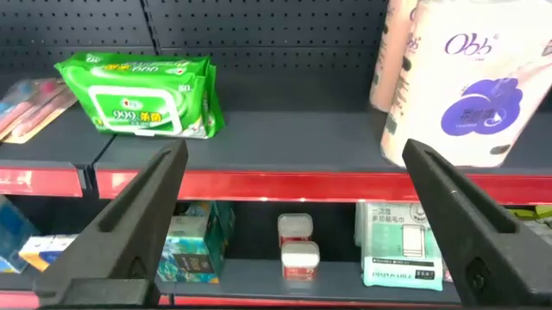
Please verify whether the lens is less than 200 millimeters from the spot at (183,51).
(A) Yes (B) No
B
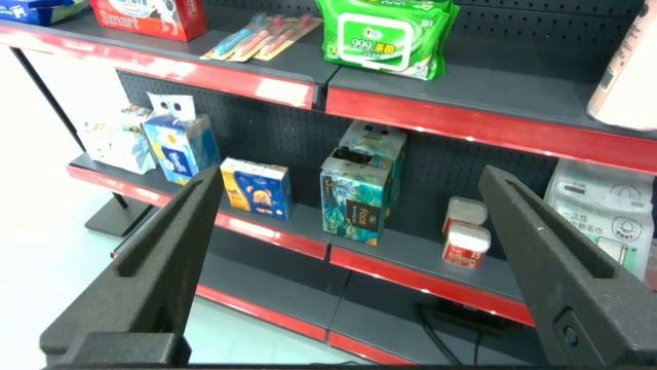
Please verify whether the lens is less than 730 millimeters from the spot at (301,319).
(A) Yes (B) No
B
